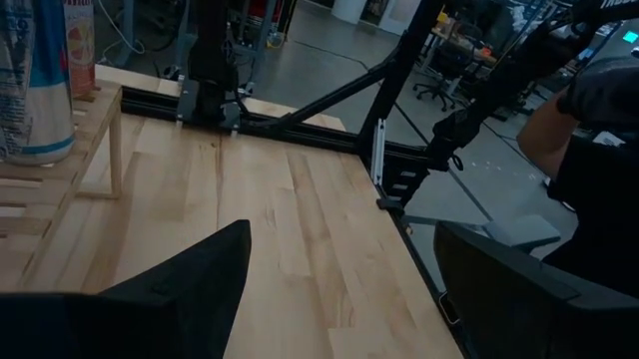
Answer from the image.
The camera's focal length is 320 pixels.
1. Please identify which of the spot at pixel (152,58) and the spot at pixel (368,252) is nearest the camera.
The spot at pixel (368,252)
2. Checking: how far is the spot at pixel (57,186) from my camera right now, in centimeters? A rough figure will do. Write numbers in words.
Twenty-three centimetres
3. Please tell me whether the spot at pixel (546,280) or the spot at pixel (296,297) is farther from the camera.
The spot at pixel (296,297)
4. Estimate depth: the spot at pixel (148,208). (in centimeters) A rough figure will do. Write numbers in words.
Forty-six centimetres
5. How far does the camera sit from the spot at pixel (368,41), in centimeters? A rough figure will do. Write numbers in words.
Five hundred sixty-nine centimetres
